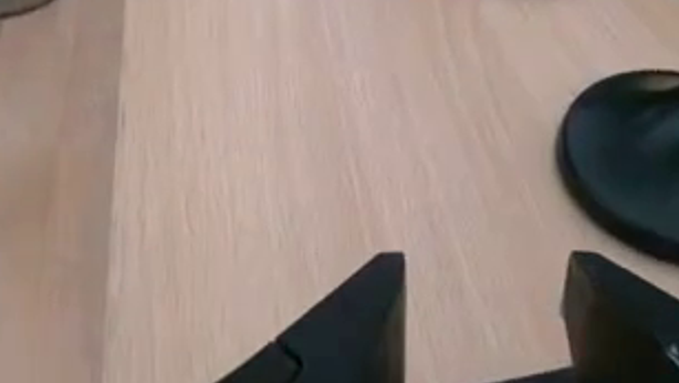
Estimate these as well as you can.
[request] What's the camera's distance to pixel (573, 224) (mm)?
[reply] 178mm.
[request] How far back from the lens is pixel (655, 180) (mm)?
[reply] 172mm.
[request] Quick one: depth of pixel (206, 40) (mm)?
[reply] 234mm.
